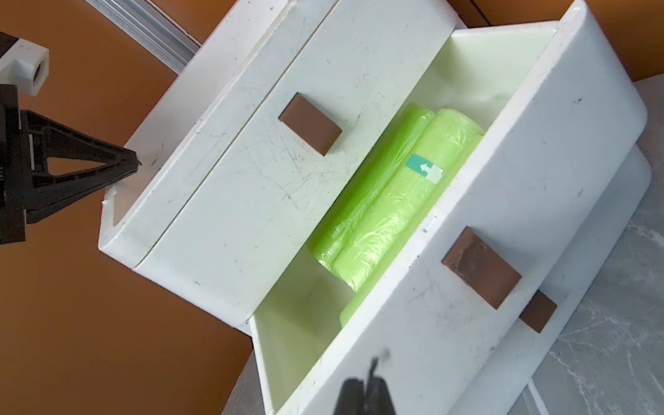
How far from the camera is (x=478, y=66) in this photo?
29.3 centimetres

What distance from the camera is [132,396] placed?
586 millimetres

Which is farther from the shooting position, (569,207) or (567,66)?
(569,207)

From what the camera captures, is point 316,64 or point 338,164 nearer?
point 316,64

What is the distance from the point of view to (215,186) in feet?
0.861

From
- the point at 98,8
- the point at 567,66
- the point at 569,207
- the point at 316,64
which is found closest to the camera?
the point at 567,66

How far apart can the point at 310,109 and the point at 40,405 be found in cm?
50.3

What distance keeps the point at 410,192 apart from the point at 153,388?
19.52 inches

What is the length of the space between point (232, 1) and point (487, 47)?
0.371 metres

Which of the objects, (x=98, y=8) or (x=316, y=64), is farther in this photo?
(x=98, y=8)

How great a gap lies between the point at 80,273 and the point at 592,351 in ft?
1.864

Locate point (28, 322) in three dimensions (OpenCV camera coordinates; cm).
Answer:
(-35.5, 12.2, 53.1)

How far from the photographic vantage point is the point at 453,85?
0.340 metres

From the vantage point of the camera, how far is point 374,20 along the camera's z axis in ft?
0.874

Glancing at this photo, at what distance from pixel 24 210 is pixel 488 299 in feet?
1.030

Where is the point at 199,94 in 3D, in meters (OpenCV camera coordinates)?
(-0.133, -0.108, 0.420)

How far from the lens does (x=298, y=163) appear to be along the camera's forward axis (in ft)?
0.898

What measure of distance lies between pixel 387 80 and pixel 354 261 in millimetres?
117

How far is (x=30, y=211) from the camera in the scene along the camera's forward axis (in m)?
0.313

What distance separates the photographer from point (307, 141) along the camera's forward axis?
26.6 centimetres

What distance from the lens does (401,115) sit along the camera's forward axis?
1.058 ft

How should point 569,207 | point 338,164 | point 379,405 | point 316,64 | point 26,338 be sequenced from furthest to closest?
point 26,338 → point 338,164 → point 316,64 → point 569,207 → point 379,405

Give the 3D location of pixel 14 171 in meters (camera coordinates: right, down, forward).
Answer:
(-0.213, -0.025, 0.296)
